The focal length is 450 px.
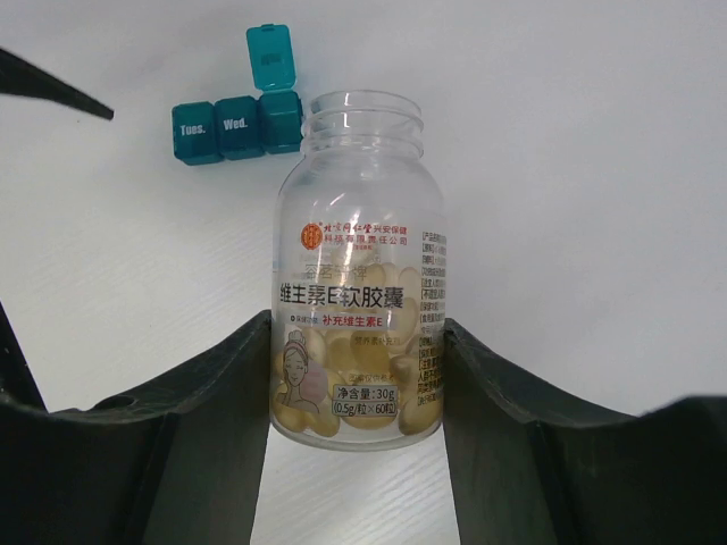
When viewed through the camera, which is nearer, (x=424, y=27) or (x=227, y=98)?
(x=227, y=98)

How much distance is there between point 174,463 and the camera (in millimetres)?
70

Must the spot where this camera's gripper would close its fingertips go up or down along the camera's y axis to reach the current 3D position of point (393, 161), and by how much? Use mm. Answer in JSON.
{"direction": "up", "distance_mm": 47}

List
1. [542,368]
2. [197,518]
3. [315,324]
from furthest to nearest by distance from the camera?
[542,368] → [315,324] → [197,518]

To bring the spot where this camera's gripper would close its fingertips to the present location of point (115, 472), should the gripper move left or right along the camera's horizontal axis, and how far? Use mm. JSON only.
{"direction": "left", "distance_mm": 29}

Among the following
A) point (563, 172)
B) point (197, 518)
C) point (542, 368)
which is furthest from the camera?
point (563, 172)

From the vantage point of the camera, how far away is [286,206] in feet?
0.39

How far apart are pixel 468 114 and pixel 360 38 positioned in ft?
0.33

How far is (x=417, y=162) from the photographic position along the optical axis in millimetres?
125

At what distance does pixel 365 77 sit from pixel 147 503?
0.31m

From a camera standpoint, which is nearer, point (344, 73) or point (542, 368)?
point (542, 368)

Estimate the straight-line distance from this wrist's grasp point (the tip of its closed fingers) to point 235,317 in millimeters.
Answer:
169

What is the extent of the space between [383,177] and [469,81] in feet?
0.81

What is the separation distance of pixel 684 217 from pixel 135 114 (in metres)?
0.39

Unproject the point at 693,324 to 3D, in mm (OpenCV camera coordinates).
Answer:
(217, 34, 290)

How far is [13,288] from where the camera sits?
0.987 ft

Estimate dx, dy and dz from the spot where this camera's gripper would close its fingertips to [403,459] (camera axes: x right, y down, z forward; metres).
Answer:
(0.027, 0.100, 0.129)

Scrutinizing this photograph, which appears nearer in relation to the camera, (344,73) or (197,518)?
(197,518)

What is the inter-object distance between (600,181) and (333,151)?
0.26 metres

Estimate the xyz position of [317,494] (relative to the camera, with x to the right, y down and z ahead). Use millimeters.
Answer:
(-30, 139, 276)

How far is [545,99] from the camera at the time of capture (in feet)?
1.04

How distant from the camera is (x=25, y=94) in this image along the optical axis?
0.551ft

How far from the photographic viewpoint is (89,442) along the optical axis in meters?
0.05

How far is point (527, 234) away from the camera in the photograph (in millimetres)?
302

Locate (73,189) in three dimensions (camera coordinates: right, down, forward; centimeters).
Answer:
(-20.7, -5.9, 31.2)

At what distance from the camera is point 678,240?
30.0cm

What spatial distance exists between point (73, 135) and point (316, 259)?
304 mm
